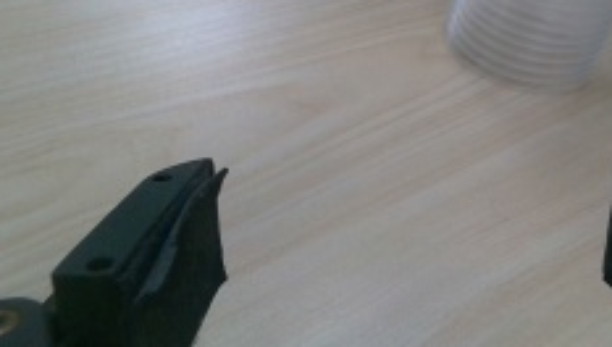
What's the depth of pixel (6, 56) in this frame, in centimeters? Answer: 22.6cm
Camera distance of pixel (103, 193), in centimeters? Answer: 18.7cm
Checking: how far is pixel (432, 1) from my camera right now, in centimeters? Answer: 28.0cm
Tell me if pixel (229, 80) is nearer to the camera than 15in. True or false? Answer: True
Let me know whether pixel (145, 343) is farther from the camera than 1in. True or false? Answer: True
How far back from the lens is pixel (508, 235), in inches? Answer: 7.3in
